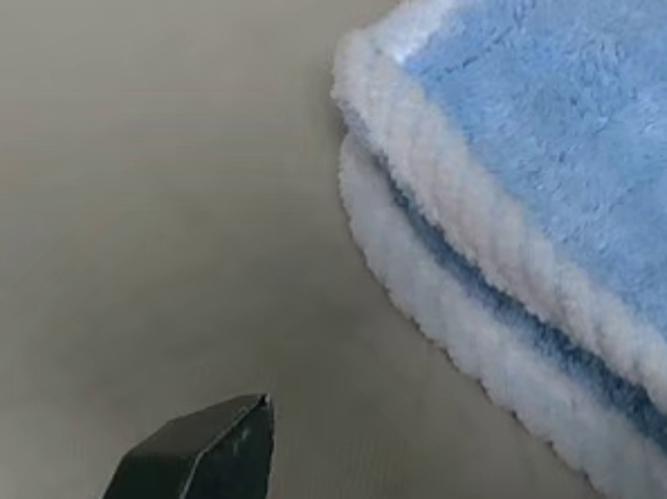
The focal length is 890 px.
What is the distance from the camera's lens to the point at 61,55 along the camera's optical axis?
0.532ft

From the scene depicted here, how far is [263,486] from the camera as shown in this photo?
0.101 metres

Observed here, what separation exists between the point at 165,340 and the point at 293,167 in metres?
0.037

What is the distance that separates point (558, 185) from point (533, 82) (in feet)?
0.063

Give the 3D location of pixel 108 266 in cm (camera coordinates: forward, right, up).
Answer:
(13.7, -3.4, -0.3)

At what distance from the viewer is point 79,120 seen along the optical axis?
154mm

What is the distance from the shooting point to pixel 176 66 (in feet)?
0.530

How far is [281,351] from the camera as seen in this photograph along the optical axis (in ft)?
0.424

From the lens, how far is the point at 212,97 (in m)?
0.157

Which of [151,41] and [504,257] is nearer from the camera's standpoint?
[504,257]

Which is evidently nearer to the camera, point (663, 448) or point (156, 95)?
point (663, 448)

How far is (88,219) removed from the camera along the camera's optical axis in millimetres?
142

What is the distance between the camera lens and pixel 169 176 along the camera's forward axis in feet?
0.483

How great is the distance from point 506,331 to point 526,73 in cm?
4.3

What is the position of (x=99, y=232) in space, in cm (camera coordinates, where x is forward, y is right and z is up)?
(14.1, -3.6, 0.2)

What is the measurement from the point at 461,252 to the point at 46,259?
0.063 meters

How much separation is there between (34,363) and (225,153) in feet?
0.151

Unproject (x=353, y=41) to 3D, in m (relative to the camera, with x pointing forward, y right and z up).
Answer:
(0.139, 0.003, 0.031)

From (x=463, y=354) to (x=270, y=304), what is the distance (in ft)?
0.098

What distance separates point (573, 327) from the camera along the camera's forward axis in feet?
0.373
